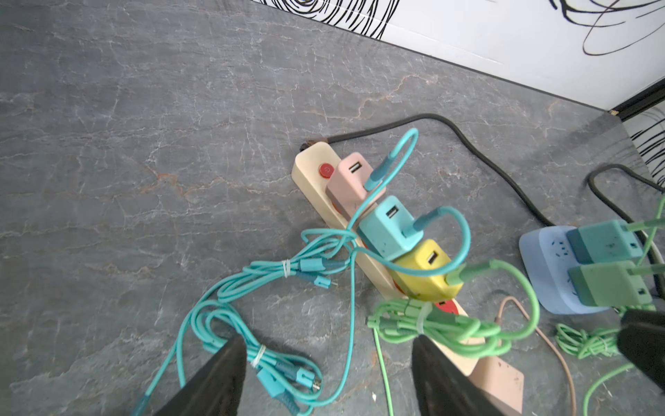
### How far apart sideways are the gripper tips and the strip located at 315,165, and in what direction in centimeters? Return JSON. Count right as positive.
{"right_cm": -1.5}

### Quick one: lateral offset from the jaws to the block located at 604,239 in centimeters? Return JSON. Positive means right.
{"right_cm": 31.4}

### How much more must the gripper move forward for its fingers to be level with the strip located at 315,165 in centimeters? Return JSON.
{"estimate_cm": 17.2}

